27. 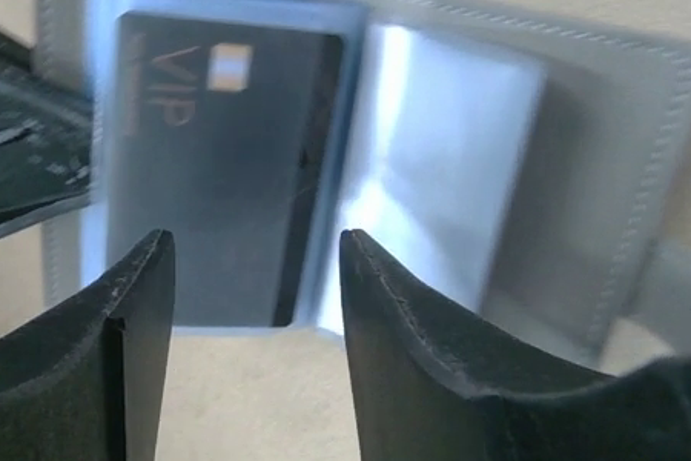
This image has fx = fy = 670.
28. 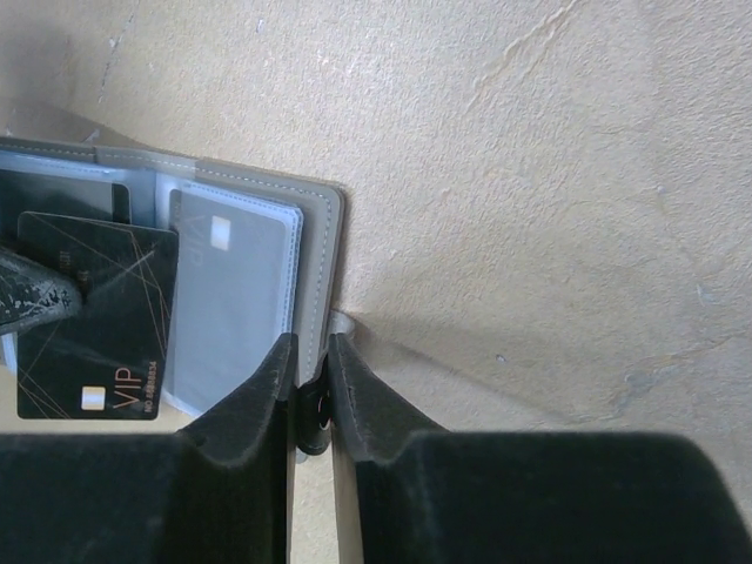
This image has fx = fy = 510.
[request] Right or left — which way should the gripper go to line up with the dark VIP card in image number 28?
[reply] Left.
